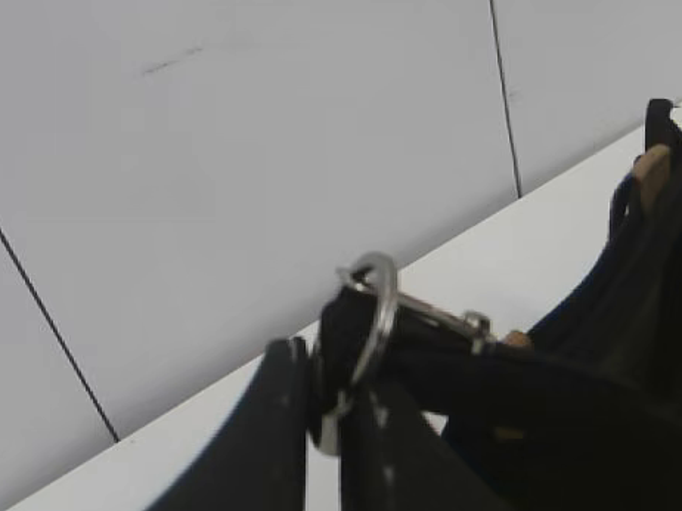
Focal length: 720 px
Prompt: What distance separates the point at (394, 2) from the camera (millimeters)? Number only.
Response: 496

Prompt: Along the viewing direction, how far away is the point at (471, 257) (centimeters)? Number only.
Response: 55.9

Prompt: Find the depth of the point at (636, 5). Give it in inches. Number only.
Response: 24.6

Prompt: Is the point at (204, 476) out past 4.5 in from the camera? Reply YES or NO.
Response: NO

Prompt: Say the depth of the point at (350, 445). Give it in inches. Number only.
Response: 3.7

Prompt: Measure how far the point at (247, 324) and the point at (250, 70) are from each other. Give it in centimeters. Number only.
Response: 18.6

